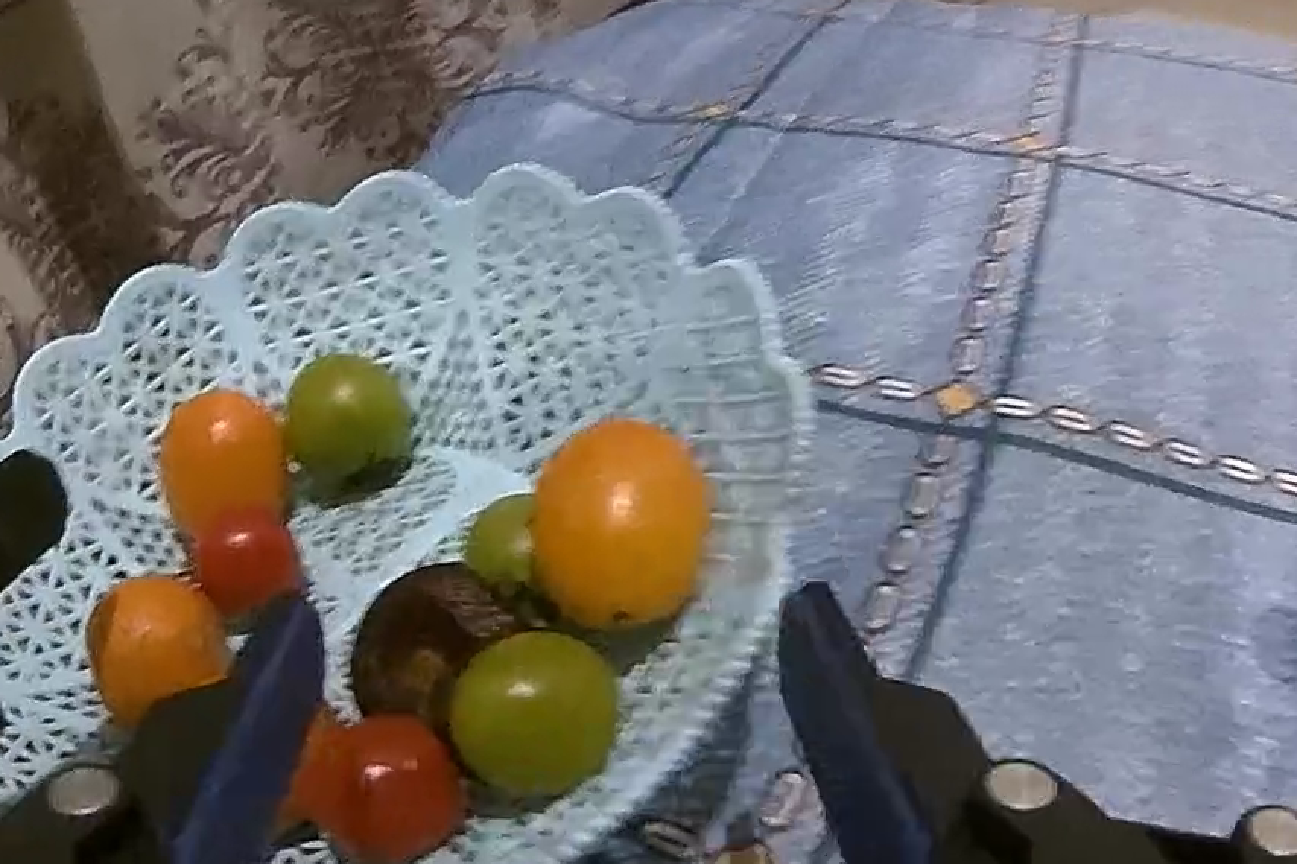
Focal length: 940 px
### Between the red tomato at 242,557 and the pale blue lattice basket, what's closest to the camera?
the red tomato

### Give your best guess for how wide the green tomato at 539,702 is. No need to be exact.
0.03m

### Guess how far the green tomato at 539,702 is from the lens. No need to be exact.
0.15m

